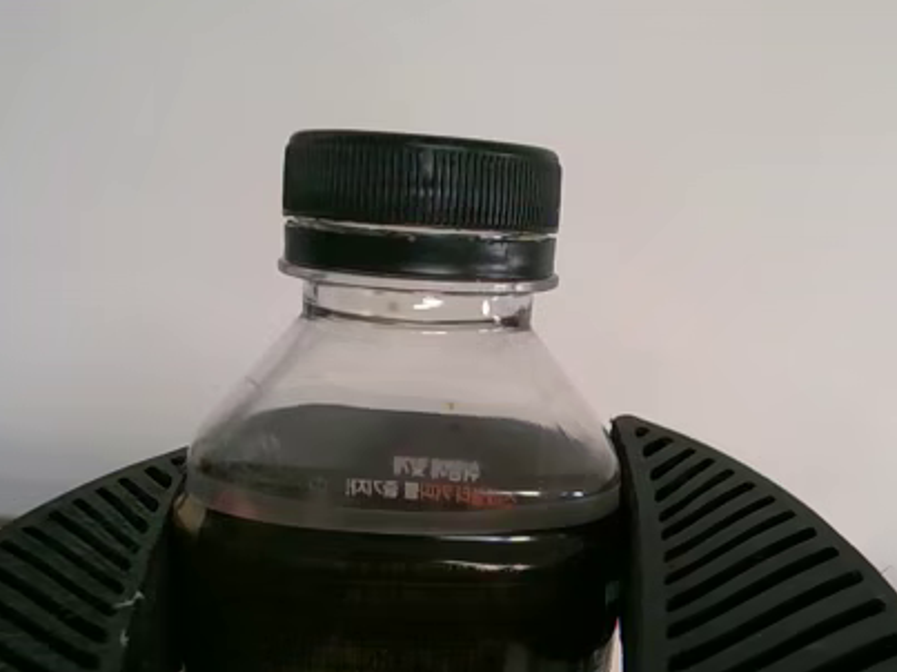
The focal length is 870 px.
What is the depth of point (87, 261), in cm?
45.6
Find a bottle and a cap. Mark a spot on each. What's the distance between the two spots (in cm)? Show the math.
Bottle: pixel (399, 506), depth ≈ 9.5 cm
Cap: pixel (410, 205), depth ≈ 10.0 cm
Offset in the image plane ≈ 3.4 cm
Depth offset = 10.0 - 9.5 = 0.5 cm
Total distance = sqrt(offset in the image plane^2 + depth offset^2) = sqrt(3.4^2 + 0.5^2) = 3.4 cm
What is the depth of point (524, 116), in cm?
45.6
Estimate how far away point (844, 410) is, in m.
0.686
